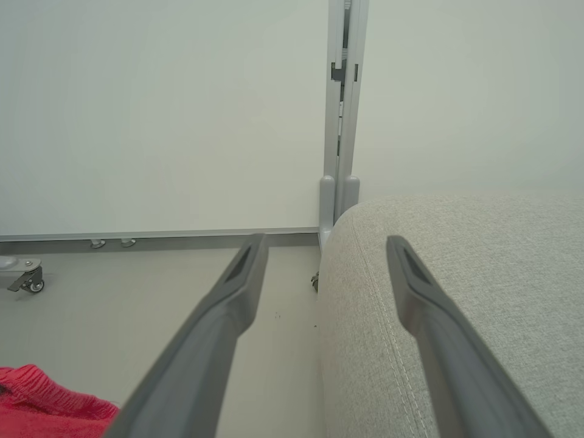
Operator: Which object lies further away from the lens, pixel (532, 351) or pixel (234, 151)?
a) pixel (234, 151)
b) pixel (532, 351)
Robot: a
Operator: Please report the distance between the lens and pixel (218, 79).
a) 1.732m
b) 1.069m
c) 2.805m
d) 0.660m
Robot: d
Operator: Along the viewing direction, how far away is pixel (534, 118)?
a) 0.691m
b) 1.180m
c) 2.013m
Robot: a
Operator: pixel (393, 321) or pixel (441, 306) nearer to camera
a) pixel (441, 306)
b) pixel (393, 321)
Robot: a
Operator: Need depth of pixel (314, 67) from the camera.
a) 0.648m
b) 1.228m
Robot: a
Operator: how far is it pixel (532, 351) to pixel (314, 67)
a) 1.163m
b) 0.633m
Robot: b
